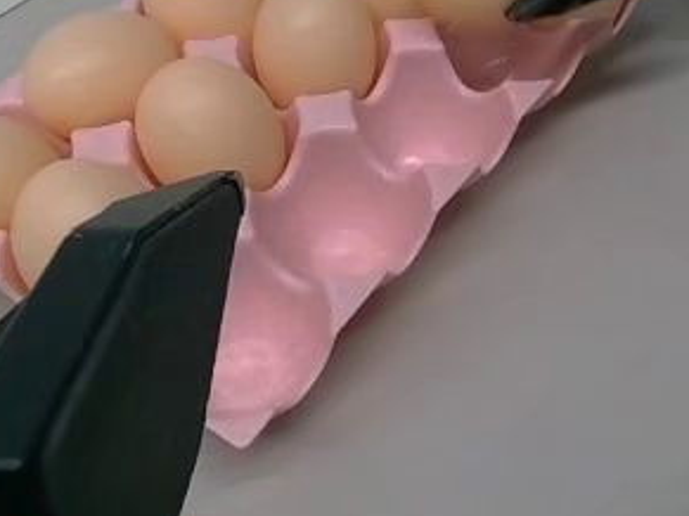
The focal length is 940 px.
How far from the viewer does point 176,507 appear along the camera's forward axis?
88 mm

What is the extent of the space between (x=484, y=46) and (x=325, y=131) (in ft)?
0.22

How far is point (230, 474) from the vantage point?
232 millimetres

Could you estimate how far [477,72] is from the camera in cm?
29.3

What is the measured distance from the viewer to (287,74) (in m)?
0.27

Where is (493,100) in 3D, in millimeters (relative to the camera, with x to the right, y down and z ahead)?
(44, -47, 272)

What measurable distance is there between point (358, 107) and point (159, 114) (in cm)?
5.5

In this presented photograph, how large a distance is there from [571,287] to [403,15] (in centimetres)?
10.0

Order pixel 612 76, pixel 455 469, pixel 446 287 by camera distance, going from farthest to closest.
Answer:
pixel 612 76 > pixel 446 287 > pixel 455 469

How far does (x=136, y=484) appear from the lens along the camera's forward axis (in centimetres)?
7.7

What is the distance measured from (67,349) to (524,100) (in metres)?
0.22

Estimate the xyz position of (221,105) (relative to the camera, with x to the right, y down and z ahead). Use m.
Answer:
(-0.033, -0.041, 0.253)

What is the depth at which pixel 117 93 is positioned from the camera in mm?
262

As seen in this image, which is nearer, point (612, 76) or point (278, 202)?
point (278, 202)

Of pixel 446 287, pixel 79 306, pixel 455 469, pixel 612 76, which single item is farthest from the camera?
pixel 612 76

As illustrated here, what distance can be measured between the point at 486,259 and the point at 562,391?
4.8 cm

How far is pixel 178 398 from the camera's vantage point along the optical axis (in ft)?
0.28

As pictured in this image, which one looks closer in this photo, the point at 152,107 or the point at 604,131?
the point at 152,107

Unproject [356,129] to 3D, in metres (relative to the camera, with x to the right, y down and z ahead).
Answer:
(0.004, -0.036, 0.258)

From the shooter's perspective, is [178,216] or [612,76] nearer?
[178,216]

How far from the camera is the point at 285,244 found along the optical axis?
246mm

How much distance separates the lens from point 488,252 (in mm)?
273

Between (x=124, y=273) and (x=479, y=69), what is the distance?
0.23 metres
